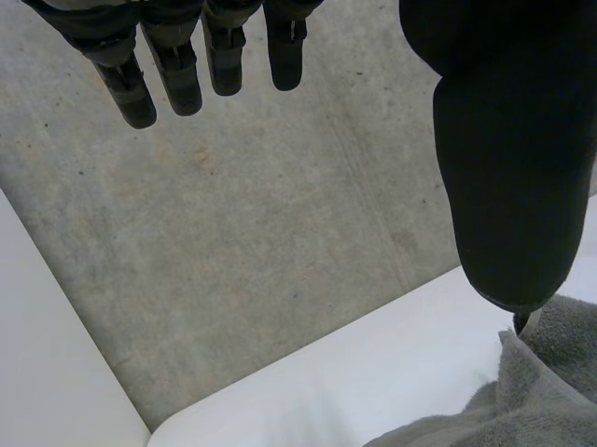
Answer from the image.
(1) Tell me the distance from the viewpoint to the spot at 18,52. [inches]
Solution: 22.3 in.
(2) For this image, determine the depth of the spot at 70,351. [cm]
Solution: 57.7 cm.
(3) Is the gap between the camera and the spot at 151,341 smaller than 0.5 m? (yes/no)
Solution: No.
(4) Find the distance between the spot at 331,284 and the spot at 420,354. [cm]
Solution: 21.6 cm.
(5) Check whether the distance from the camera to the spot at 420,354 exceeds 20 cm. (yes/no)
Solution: Yes.
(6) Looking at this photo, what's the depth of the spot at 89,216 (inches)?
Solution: 24.6 in.
